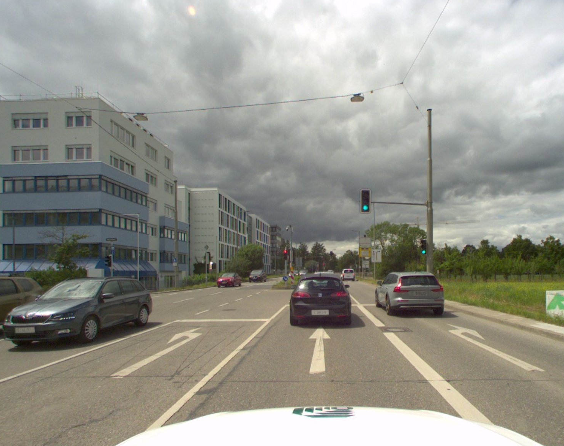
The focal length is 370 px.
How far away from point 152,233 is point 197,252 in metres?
23.1

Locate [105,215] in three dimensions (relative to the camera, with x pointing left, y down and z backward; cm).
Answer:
(1929, -60, -4369)

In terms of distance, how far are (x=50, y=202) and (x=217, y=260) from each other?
3887cm

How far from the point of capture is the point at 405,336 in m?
7.94

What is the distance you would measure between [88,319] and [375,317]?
26.2 feet

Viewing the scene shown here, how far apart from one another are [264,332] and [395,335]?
3.17 metres

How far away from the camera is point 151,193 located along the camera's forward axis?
55.7 meters

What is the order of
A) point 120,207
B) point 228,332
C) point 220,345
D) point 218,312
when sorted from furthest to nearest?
point 120,207
point 218,312
point 228,332
point 220,345

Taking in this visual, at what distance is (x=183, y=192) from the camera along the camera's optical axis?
79347 millimetres

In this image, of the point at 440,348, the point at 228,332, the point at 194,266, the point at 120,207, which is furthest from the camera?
the point at 194,266

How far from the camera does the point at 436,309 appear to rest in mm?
11843

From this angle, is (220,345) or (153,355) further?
(220,345)

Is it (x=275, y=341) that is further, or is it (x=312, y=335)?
(x=312, y=335)

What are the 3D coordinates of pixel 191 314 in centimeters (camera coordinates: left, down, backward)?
(322, 331, -1357)

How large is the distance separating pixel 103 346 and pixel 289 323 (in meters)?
4.62

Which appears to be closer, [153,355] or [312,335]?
[153,355]

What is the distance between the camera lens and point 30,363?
22.0 ft

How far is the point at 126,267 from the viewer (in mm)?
45207

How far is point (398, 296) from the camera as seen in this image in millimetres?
11370

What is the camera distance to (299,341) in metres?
7.69

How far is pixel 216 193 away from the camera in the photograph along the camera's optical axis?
8112 centimetres

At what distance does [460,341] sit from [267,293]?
64.2ft

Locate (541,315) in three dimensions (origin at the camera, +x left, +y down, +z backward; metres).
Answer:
(-7.11, 2.46, -9.28)
